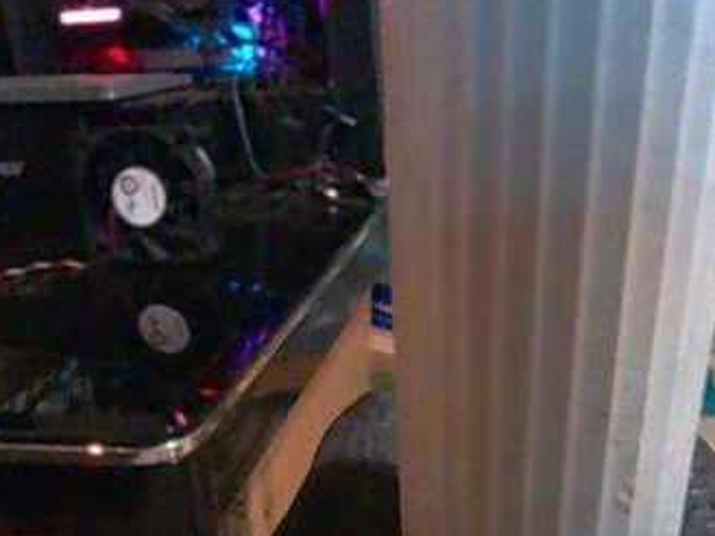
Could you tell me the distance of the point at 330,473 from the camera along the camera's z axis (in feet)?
0.252

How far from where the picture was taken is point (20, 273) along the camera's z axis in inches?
32.56

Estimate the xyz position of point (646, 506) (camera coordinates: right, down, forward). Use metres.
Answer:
(0.019, 0.016, 0.056)

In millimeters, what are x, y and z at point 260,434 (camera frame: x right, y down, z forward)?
(-65, 112, 594)

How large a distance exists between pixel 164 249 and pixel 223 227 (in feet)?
0.311

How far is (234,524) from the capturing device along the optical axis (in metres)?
0.547

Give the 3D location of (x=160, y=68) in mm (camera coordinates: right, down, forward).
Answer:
(-241, -244, 1153)

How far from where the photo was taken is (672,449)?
0.056 m

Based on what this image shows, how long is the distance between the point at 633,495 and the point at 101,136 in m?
0.788

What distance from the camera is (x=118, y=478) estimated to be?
19.37 inches

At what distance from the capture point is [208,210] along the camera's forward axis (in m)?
0.798

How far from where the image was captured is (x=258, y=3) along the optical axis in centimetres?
111.8

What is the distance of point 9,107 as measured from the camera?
93.1cm

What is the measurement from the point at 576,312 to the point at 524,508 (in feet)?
0.044

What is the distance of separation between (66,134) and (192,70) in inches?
10.09

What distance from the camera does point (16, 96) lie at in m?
0.913

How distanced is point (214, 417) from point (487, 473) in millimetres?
483
